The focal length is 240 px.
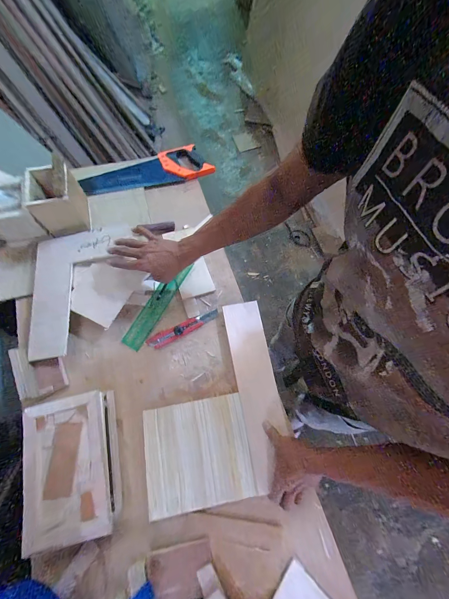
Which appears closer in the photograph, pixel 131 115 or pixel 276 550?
pixel 276 550

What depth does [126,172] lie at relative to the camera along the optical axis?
73.2cm

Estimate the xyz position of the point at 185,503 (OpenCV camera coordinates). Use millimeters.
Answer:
(-72, 381, 456)

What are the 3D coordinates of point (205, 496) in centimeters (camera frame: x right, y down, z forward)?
(-3.7, 37.1, 46.2)

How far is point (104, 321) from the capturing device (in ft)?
1.82

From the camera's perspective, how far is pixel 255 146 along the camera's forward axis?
1.99 metres

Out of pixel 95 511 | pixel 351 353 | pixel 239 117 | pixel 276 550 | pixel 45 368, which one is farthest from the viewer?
pixel 239 117

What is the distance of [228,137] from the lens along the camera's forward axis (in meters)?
1.96

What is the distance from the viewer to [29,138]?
102.0 centimetres

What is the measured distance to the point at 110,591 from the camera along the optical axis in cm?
42.0

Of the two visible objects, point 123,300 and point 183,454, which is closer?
point 183,454

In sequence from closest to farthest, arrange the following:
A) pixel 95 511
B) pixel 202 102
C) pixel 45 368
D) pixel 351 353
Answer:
pixel 351 353
pixel 95 511
pixel 45 368
pixel 202 102

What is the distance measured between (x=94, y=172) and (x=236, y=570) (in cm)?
98.8

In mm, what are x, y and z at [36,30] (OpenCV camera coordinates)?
(-755, -1078, 977)

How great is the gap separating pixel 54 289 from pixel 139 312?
0.627 ft

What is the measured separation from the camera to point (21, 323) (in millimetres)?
590

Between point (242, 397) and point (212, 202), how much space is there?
4.787 feet

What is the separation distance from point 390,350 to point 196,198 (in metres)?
0.68

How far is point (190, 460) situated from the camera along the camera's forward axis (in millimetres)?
490

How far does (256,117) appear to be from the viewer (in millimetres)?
1965

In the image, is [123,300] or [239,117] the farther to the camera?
[239,117]

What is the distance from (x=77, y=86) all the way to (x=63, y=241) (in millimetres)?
1049

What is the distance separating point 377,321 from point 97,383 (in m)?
0.54
